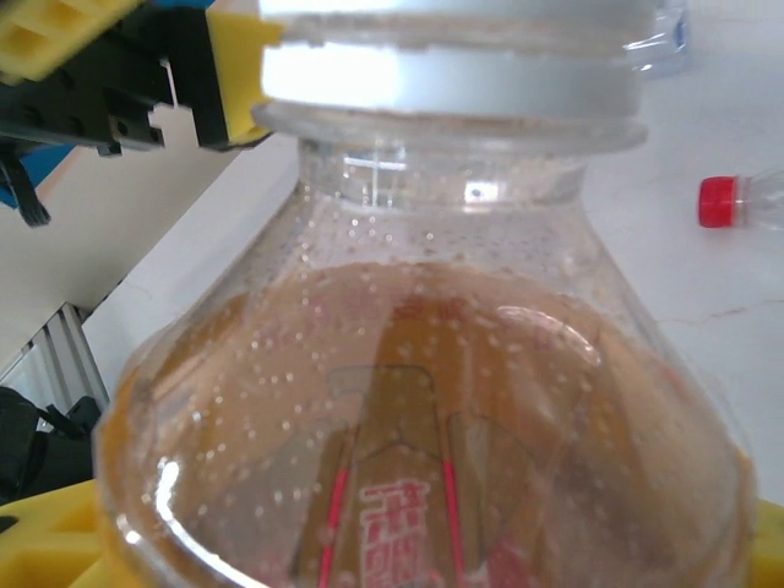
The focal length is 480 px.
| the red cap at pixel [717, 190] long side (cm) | 3.0 |
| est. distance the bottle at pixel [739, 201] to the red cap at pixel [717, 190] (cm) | 1.3 |
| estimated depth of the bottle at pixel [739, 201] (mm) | 280 |
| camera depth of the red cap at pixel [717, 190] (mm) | 286 |
